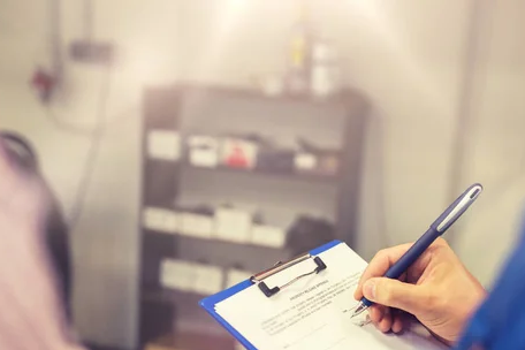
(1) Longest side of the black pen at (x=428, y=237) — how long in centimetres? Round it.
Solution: Roughly 17 centimeters.
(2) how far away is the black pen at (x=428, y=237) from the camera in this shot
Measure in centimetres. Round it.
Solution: Roughly 97 centimeters.
